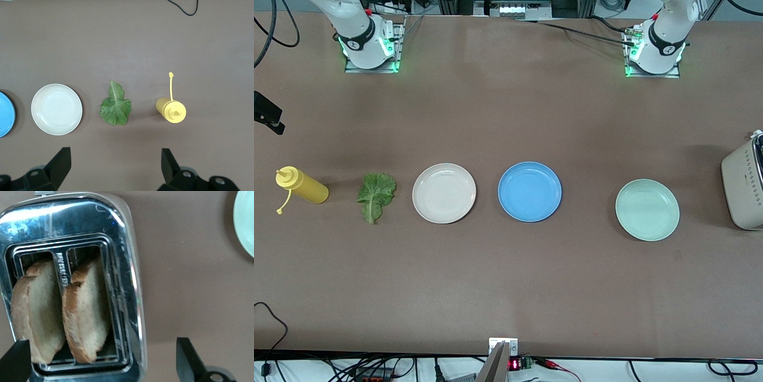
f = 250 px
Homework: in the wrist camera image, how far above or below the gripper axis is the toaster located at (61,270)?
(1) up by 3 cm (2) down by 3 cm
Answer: (1)
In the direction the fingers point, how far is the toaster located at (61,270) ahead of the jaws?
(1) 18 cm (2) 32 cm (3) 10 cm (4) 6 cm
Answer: (3)
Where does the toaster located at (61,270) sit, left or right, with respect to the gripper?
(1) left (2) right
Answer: (1)
